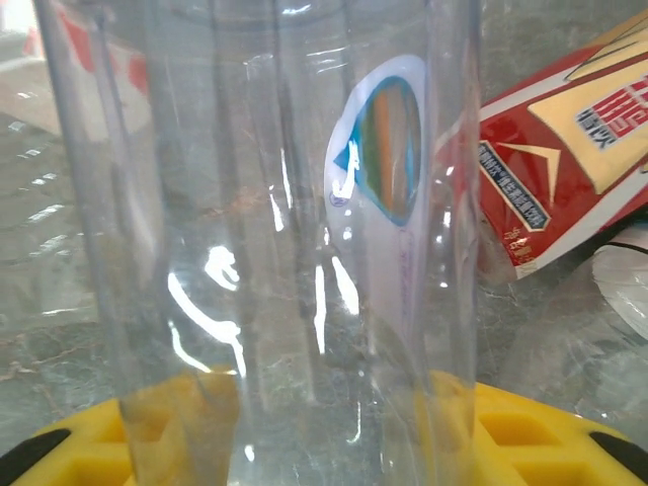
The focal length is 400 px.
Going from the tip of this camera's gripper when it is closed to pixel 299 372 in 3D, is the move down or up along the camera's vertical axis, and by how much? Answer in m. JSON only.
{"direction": "down", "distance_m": 0.032}

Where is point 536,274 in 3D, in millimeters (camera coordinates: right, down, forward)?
(102, 17, 192)

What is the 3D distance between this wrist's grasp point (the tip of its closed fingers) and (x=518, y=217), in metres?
0.089

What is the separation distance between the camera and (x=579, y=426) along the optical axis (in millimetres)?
65

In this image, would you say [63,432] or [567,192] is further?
[567,192]

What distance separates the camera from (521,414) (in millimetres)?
70

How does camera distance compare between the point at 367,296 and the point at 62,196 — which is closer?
the point at 367,296

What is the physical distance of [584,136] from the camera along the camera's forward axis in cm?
13.6

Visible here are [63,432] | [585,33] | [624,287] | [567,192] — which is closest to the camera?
[63,432]

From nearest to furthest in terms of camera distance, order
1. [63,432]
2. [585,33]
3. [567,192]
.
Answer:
[63,432], [567,192], [585,33]

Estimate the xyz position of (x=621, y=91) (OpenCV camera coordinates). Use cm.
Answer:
(10.3, -5.2, 13.7)

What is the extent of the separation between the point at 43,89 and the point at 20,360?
0.476 ft

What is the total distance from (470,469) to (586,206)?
0.356ft

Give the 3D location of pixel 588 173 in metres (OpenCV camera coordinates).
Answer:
(0.089, -0.023, 0.134)

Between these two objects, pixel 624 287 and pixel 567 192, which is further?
pixel 624 287

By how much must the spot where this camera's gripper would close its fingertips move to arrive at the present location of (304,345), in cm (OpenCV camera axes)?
(-1.2, 1.9, 10.8)

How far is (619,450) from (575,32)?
222 millimetres

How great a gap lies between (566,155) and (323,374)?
14.3 centimetres

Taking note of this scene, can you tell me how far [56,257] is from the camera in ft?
0.722

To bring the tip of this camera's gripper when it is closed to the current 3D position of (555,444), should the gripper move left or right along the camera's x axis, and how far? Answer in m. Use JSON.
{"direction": "right", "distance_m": 0.035}

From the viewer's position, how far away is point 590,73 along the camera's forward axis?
0.141m

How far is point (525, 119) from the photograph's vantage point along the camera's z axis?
5.51 inches

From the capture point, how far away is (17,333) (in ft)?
0.709

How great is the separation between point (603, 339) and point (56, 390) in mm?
279

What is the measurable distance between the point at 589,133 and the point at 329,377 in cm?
15.2

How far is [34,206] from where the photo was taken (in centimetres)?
22.6

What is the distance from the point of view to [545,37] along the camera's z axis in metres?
0.208
